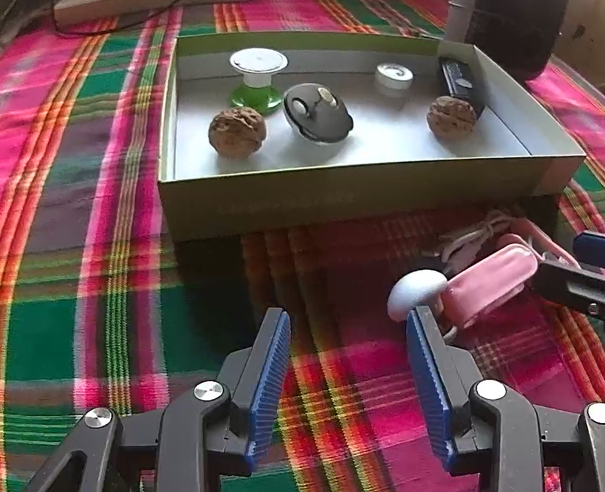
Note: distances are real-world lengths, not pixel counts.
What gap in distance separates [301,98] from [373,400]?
15.7cm

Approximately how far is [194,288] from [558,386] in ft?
0.53

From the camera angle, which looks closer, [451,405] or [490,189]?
[451,405]

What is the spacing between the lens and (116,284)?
14.7 cm

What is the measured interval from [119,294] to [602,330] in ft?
0.76

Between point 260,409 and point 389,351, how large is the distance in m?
0.07

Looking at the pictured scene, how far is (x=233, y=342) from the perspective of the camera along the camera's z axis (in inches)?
5.46

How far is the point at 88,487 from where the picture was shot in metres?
0.05

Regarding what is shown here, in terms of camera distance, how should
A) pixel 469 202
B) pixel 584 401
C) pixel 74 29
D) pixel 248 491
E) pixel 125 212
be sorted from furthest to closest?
pixel 74 29, pixel 469 202, pixel 125 212, pixel 584 401, pixel 248 491

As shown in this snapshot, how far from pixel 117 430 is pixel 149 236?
0.11m

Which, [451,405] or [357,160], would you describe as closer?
[451,405]

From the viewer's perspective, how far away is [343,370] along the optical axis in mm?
135

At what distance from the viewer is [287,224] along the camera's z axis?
16.9cm

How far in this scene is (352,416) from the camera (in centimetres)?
12.5

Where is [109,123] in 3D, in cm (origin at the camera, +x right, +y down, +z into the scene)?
(-12.5, -7.5, 21.1)

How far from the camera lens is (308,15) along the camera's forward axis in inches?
14.10

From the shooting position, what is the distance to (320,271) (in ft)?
0.53

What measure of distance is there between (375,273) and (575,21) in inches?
33.17

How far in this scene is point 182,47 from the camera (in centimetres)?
22.1

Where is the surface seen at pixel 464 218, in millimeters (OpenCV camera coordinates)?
(85, -14, 188)

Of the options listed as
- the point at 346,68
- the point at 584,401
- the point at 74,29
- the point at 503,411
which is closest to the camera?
the point at 503,411

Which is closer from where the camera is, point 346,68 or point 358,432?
point 358,432

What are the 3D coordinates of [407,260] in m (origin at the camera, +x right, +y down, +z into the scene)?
(0.047, 0.007, 0.169)
